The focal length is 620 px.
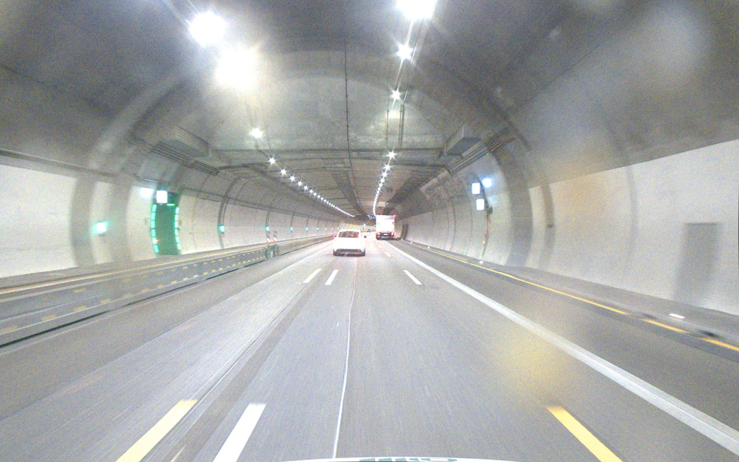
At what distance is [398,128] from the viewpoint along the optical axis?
98.1 ft

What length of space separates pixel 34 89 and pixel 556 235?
54.7ft

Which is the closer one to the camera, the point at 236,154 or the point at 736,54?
the point at 736,54

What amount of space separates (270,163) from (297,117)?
22.1 feet

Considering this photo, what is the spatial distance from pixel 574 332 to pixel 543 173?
529 inches

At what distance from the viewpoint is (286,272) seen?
21836 millimetres

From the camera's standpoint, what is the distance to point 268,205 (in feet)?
197

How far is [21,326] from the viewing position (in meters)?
8.11

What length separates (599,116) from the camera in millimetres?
15912

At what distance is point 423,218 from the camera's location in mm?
64122

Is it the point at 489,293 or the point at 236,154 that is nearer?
the point at 489,293

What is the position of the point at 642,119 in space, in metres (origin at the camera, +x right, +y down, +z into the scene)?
(6.04, -2.33, 14.03)

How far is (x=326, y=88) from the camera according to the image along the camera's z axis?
2750cm

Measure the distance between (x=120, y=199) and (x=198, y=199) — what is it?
34.3 ft

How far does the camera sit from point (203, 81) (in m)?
24.1

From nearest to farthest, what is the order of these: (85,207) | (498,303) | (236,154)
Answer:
(498,303), (85,207), (236,154)

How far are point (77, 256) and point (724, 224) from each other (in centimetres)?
1955

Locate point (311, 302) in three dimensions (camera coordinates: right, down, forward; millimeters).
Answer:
(-1356, 1508, 13096)

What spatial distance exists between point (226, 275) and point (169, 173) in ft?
34.2

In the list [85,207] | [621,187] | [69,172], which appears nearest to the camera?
[621,187]

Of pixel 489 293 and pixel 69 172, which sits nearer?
pixel 489 293

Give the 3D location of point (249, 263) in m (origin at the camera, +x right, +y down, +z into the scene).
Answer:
(-5.04, 1.39, 24.78)

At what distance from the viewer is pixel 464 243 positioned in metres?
37.3
